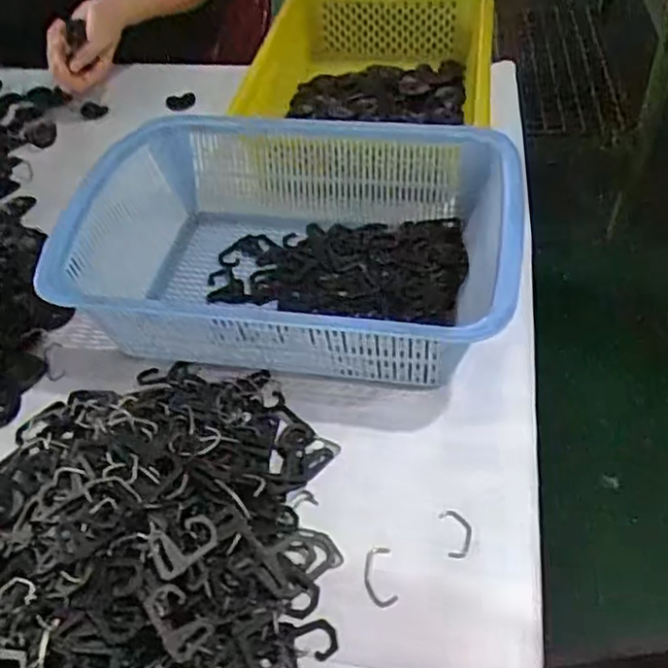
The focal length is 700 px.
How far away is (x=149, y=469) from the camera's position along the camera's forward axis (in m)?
0.46

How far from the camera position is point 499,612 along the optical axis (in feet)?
1.44

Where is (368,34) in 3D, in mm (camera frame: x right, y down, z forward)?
(45, -388, 910)

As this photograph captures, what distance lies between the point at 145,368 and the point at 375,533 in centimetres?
23.6

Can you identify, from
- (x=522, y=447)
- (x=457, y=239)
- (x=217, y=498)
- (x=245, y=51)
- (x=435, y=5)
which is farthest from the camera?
(x=245, y=51)

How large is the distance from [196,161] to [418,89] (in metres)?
0.31

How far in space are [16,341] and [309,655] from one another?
1.197 ft

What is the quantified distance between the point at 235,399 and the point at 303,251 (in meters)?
0.19

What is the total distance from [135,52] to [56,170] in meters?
0.31

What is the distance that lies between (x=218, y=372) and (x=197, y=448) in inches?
4.04

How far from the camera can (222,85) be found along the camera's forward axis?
0.85m

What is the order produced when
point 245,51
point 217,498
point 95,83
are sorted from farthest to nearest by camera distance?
point 245,51 > point 95,83 > point 217,498

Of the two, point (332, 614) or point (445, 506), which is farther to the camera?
point (445, 506)

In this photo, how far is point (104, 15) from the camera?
2.630 ft

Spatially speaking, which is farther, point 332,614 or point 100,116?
point 100,116

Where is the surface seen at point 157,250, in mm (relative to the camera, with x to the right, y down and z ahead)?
(-164, -78, 654)

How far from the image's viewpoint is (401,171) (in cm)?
66.9

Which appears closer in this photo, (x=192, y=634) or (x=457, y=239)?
(x=192, y=634)

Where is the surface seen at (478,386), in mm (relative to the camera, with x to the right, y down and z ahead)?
(111, 41, 542)

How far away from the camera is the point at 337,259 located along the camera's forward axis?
652 millimetres

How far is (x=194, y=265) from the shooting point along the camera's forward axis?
64.7 cm

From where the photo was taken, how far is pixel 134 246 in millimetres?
621

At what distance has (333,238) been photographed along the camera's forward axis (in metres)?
0.68
